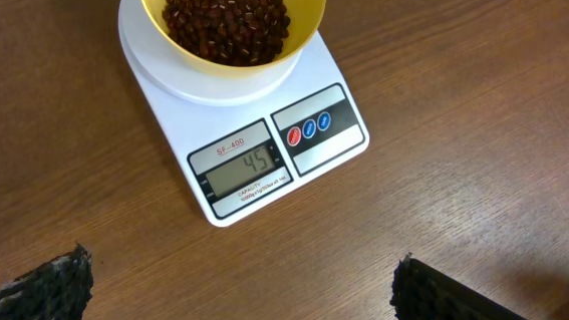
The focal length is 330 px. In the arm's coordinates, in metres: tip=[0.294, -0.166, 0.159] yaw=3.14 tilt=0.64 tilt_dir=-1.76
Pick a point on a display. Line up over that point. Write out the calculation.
Display: at (253, 164)
Spot straight below the gripper: (217, 236)
Gap right in the image ~ 0.026 m
Gap up in the image ~ 0.057 m
Image right, in the arm's axes = (cos(yaw), sin(yaw)) = (cos(3.14), sin(3.14)) = (-1.000, 0.002)
Image up, in the arm's axes = (-sin(yaw), cos(yaw)) = (-0.002, -1.000)
Move = gap right * image right + gap up * image up = 0.026 * (-1.000, 0.002) + 0.057 * (-0.002, -1.000) = (-0.026, -0.057) m
Goal = tip + move = (0.294, -0.166) + (-0.026, -0.057) = (0.268, -0.223) m
Length of the move = sqrt((-0.026)**2 + (-0.057)**2) = 0.063 m
Already lined up (within 0.02 m)? 0.063 >= 0.02, so no
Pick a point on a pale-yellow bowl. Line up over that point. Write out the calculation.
Pale-yellow bowl: at (309, 6)
Spot straight below the gripper: (217, 236)
Gap right in the image ~ 0.057 m
Gap up in the image ~ 0.160 m
Image right, in the arm's axes = (cos(yaw), sin(yaw)) = (cos(3.14), sin(3.14)) = (-1.000, 0.002)
Image up, in the arm's axes = (-sin(yaw), cos(yaw)) = (-0.002, -1.000)
Move = gap right * image right + gap up * image up = 0.057 * (-1.000, 0.002) + 0.160 * (-0.002, -1.000) = (-0.057, -0.160) m
Goal = tip + move = (0.294, -0.166) + (-0.057, -0.160) = (0.237, -0.326) m
Length of the move = sqrt((-0.057)**2 + (-0.160)**2) = 0.170 m
Already lined up (within 0.02 m)? 0.170 >= 0.02, so no
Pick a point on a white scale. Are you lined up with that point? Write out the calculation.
White scale: at (264, 128)
Spot straight below the gripper: (217, 236)
Gap right in the image ~ 0.034 m
Gap up in the image ~ 0.084 m
Image right, in the arm's axes = (cos(yaw), sin(yaw)) = (cos(3.14), sin(3.14)) = (-1.000, 0.002)
Image up, in the arm's axes = (-sin(yaw), cos(yaw)) = (-0.002, -1.000)
Move = gap right * image right + gap up * image up = 0.034 * (-1.000, 0.002) + 0.084 * (-0.002, -1.000) = (-0.034, -0.084) m
Goal = tip + move = (0.294, -0.166) + (-0.034, -0.084) = (0.260, -0.250) m
Length of the move = sqrt((-0.034)**2 + (-0.084)**2) = 0.091 m
Lined up (within 0.02 m)? 0.091 >= 0.02, so no
